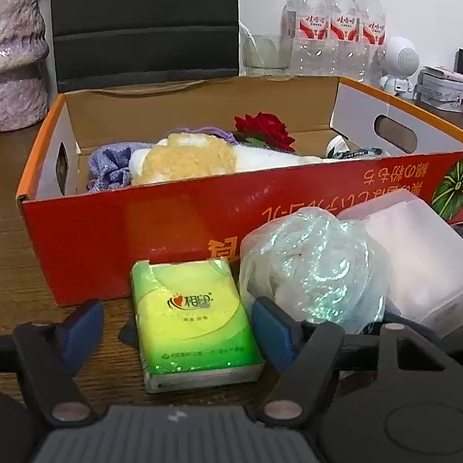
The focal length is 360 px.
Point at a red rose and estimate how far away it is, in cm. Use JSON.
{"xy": [265, 126], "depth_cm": 30.7}
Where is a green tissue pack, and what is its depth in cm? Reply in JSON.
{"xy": [197, 341], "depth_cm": 14.3}
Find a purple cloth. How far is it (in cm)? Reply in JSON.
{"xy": [108, 161], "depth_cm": 27.0}
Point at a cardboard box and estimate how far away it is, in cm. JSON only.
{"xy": [89, 240], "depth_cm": 17.1}
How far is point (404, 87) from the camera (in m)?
0.567
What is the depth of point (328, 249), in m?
0.134
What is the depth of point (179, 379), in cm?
13.6
